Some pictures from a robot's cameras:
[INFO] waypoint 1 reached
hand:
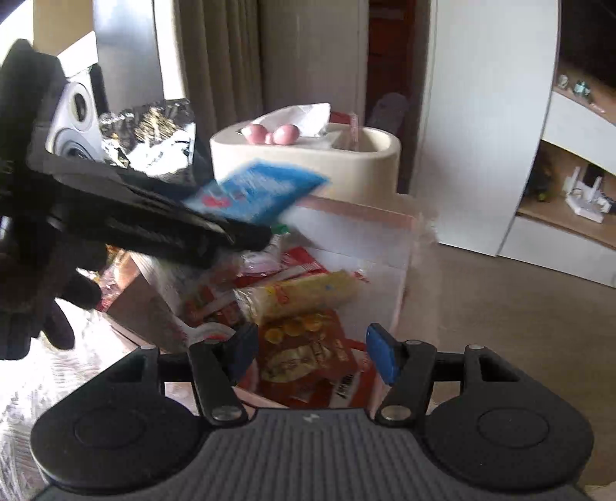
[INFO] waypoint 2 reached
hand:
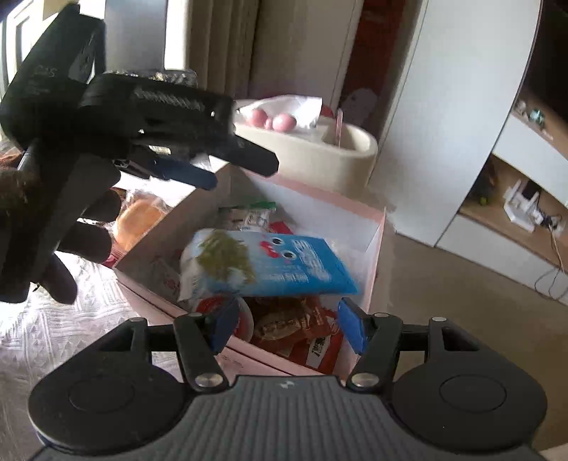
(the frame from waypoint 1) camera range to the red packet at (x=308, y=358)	19cm
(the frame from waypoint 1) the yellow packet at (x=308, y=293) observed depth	22cm
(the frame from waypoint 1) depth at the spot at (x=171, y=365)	8cm
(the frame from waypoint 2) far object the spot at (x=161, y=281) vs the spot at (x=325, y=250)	the spot at (x=325, y=250)
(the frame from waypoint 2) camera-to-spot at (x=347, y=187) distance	32cm
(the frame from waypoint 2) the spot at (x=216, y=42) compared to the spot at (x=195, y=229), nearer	the spot at (x=195, y=229)
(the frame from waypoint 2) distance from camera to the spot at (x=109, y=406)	4cm
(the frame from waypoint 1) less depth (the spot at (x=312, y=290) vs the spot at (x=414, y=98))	the spot at (x=312, y=290)
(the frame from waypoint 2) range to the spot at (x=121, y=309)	21cm
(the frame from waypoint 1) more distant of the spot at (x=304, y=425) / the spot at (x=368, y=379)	the spot at (x=368, y=379)
